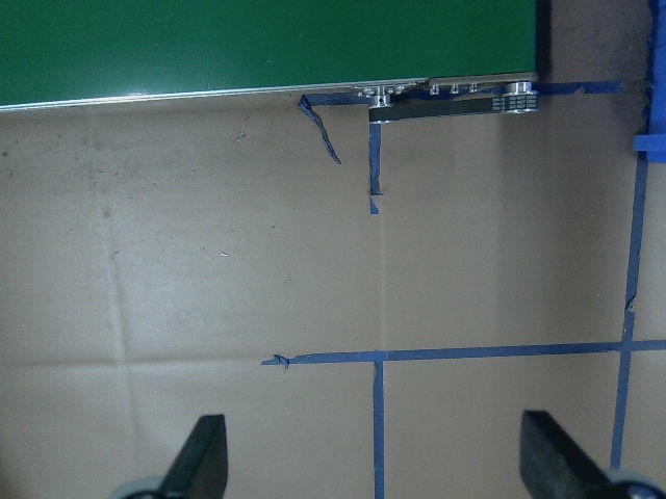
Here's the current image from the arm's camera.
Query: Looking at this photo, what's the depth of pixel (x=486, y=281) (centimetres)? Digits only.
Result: 45.2
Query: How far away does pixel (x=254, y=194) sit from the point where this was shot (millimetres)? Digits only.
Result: 437
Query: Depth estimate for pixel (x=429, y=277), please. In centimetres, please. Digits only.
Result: 45.2
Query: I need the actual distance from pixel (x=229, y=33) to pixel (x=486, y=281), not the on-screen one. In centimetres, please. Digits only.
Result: 30.4
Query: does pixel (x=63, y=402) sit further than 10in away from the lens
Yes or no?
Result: yes
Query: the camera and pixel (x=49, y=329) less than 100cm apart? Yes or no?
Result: yes
